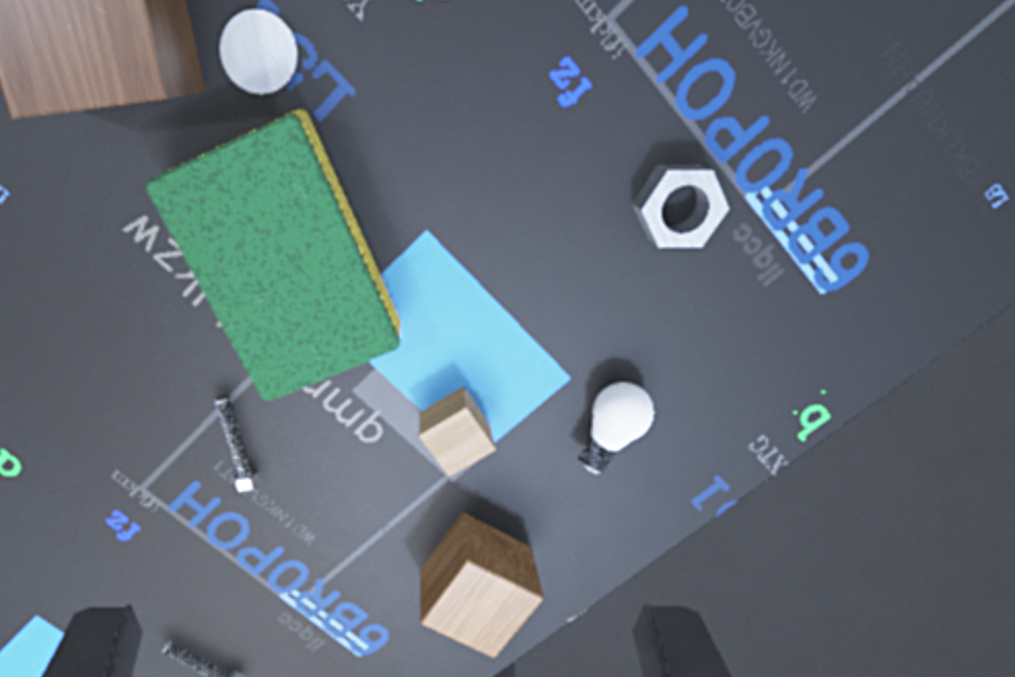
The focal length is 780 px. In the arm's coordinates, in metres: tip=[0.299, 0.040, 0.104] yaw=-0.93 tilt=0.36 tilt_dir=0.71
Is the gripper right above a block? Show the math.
Block: at (478, 585)
Going straight down, the gripper lands at: (404, 286)
Error right in the image ~ 0.031 m
Error up in the image ~ -0.111 m
Image right, in the arm's axes = (cos(yaw), sin(yaw)) = (cos(-0.93), sin(-0.93)) = (0.598, -0.802)
Image up, in the arm's axes = (-sin(yaw), cos(yaw)) = (0.802, 0.598)
Move = error right * image right + error up * image up = 0.031 * (0.598, -0.802) + (-0.111) * (0.802, 0.598) = (-0.070, -0.091) m
Goal = tip + move = (0.299, 0.040) + (-0.070, -0.091) = (0.229, -0.051) m
Length of the move = sqrt((-0.070)**2 + (-0.091)**2) = 0.115 m
Lined up (within 0.02 m)? 0.115 >= 0.02, so no
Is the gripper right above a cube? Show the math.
Cube: at (456, 431)
Going straight down, the gripper lands at: (404, 286)
Error right in the image ~ 0.020 m
Error up in the image ~ -0.050 m
Image right, in the arm's axes = (cos(yaw), sin(yaw)) = (cos(-0.93), sin(-0.93)) = (0.598, -0.802)
Image up, in the arm's axes = (-sin(yaw), cos(yaw)) = (0.802, 0.598)
Move = error right * image right + error up * image up = 0.020 * (0.598, -0.802) + (-0.050) * (0.802, 0.598) = (-0.028, -0.046) m
Goal = tip + move = (0.299, 0.040) + (-0.028, -0.046) = (0.271, -0.006) m
Length of the move = sqrt((-0.028)**2 + (-0.046)**2) = 0.054 m
Lined up (within 0.02 m)? 0.054 >= 0.02, so no
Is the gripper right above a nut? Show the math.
Nut: at (701, 215)
Going straight down, the gripper lands at: (404, 286)
Error right in the image ~ 0.104 m
Error up in the image ~ 0.029 m
Image right, in the arm's axes = (cos(yaw), sin(yaw)) = (cos(-0.93), sin(-0.93)) = (0.598, -0.802)
Image up, in the arm's axes = (-sin(yaw), cos(yaw)) = (0.802, 0.598)
Move = error right * image right + error up * image up = 0.104 * (0.598, -0.802) + 0.029 * (0.802, 0.598) = (0.085, -0.066) m
Goal = tip + move = (0.299, 0.040) + (0.085, -0.066) = (0.384, -0.026) m
Length of the move = sqrt(0.085**2 + (-0.066)**2) = 0.108 m
Lined up (within 0.02 m)? 0.108 >= 0.02, so no
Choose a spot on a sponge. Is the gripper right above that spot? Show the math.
Sponge: at (278, 256)
Going straight down, the gripper lands at: (404, 286)
Error right in the image ~ -0.042 m
Error up in the image ~ 0.017 m
Image right, in the arm's axes = (cos(yaw), sin(yaw)) = (cos(-0.93), sin(-0.93)) = (0.598, -0.802)
Image up, in the arm's axes = (-sin(yaw), cos(yaw)) = (0.802, 0.598)
Move = error right * image right + error up * image up = -0.042 * (0.598, -0.802) + 0.017 * (0.802, 0.598) = (-0.011, 0.044) m
Goal = tip + move = (0.299, 0.040) + (-0.011, 0.044) = (0.288, 0.084) m
Length of the move = sqrt((-0.011)**2 + 0.044**2) = 0.045 m
Lined up (within 0.02 m)? 0.045 >= 0.02, so no
